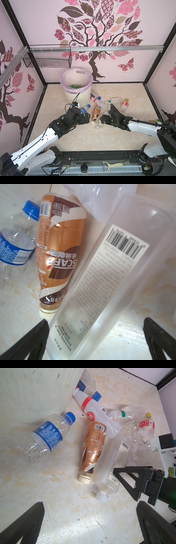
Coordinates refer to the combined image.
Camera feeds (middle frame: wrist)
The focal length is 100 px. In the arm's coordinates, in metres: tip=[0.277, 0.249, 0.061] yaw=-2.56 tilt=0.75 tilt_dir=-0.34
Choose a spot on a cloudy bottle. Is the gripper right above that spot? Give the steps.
Cloudy bottle: at (111, 283)
Going straight down, the gripper lands at: (94, 323)
Error right in the picture ≈ 0.021 m
Error up in the picture ≈ 0.036 m
Picture right, in the arm's axes = (cos(yaw), sin(yaw)) = (cos(-2.56), sin(-2.56)) = (-0.836, -0.549)
Picture up, in the arm's axes = (-sin(yaw), cos(yaw)) = (0.549, -0.836)
Move = error right × picture right + error up × picture up = 0.021 × (-0.836, -0.549) + 0.036 × (0.549, -0.836) = (0.002, -0.042) m
Target = tip + move = (0.277, 0.249) + (0.002, -0.042) = (0.279, 0.207) m
Distance to move = √(0.002² + (-0.042)²) = 0.042 m
Lined up (within 0.02 m)? 0.042 ≥ 0.02, so no
